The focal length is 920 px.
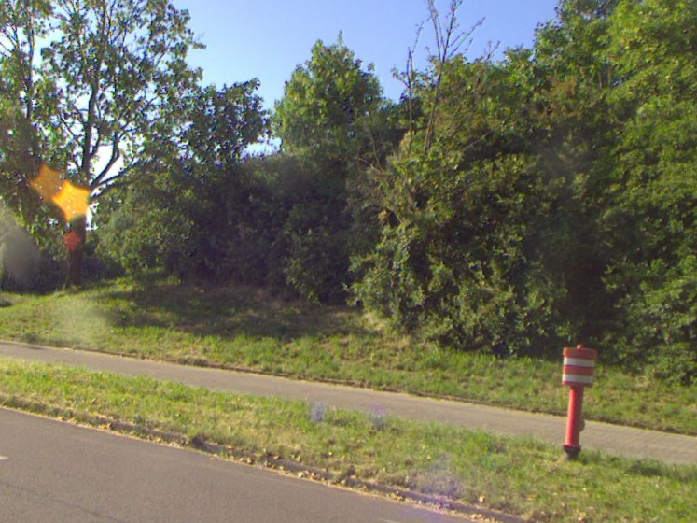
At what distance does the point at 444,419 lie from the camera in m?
13.9

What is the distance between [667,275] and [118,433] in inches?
453

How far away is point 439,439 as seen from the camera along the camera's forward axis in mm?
11482

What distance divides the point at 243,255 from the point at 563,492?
1636 centimetres

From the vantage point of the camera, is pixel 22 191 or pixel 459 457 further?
pixel 22 191

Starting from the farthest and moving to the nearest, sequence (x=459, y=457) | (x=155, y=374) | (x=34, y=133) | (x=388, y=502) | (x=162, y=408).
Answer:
(x=34, y=133), (x=155, y=374), (x=162, y=408), (x=459, y=457), (x=388, y=502)

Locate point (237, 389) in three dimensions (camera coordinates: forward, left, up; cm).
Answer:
(1505, 184, -204)

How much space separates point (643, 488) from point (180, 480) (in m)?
4.79

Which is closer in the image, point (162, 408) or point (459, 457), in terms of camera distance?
point (459, 457)

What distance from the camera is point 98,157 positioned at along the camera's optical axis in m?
30.7

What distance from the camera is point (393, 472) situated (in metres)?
9.86

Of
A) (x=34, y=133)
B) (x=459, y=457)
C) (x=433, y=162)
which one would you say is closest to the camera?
(x=459, y=457)

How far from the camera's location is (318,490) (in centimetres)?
918

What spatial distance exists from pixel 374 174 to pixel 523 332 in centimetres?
613

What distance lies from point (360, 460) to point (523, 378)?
856 cm

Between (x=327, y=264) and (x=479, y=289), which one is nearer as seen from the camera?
(x=479, y=289)

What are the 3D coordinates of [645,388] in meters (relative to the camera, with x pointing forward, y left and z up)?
(17.53, -5.20, -2.23)

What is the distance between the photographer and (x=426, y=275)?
71.0 ft

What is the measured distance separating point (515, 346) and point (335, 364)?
358 cm

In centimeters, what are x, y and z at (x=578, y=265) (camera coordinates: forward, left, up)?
(2021, -466, -13)

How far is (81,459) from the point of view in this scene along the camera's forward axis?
8893 millimetres

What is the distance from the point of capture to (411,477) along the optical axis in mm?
9690

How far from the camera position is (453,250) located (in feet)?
68.6
